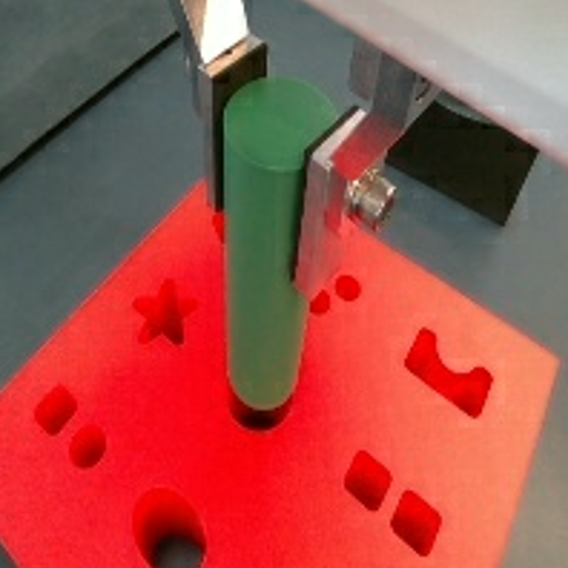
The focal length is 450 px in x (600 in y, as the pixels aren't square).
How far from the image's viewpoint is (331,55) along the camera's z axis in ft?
1.637

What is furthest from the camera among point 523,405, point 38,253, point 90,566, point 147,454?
point 38,253

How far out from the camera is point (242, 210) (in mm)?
129

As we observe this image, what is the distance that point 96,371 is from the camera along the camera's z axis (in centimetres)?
22.7

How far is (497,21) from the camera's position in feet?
0.220

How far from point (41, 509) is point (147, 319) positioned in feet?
0.322

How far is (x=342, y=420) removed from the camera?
0.224m

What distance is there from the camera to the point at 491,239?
370mm

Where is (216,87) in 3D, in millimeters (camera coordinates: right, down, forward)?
(-19, -41, 125)

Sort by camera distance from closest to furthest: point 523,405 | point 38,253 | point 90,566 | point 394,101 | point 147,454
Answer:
1. point 394,101
2. point 90,566
3. point 147,454
4. point 523,405
5. point 38,253

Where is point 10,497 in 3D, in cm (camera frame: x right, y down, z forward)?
(-12.6, 7.4, 19.1)

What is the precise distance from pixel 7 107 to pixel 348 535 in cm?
37.8

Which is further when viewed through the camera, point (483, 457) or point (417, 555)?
point (483, 457)

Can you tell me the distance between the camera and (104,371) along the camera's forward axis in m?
0.228

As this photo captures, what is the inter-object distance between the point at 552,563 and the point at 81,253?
33.7 centimetres

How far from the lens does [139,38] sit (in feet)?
1.520

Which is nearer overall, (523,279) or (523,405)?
(523,405)

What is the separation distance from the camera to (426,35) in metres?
0.072

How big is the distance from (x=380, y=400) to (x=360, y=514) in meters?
0.047

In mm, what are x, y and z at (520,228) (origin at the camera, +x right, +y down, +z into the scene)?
(189, -33, 379)

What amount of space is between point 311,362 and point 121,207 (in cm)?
20.8

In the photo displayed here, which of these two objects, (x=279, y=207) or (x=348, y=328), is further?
(x=348, y=328)

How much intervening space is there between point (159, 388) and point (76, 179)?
0.725 ft
